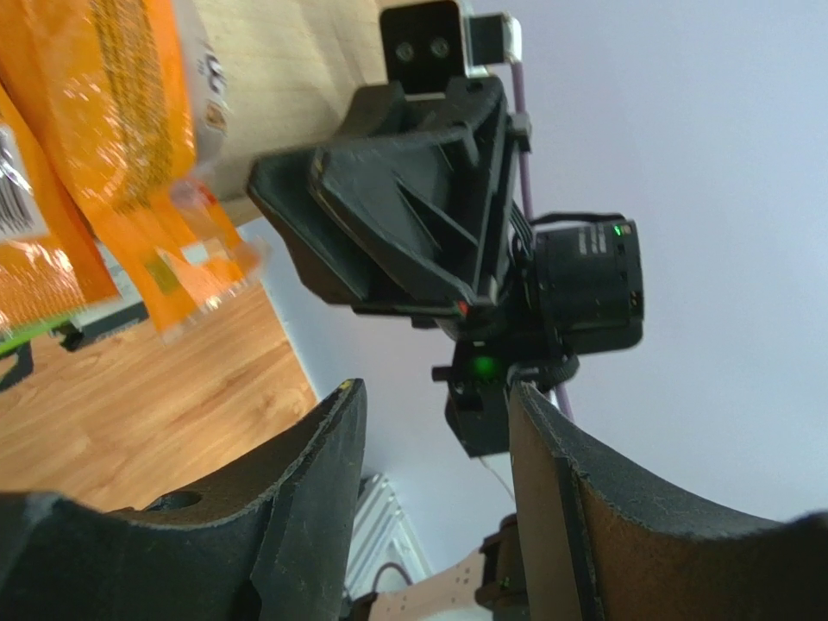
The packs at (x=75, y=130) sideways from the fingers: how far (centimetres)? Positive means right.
-7.0

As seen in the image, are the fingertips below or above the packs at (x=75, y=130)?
below

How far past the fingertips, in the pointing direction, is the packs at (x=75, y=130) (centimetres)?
1.5

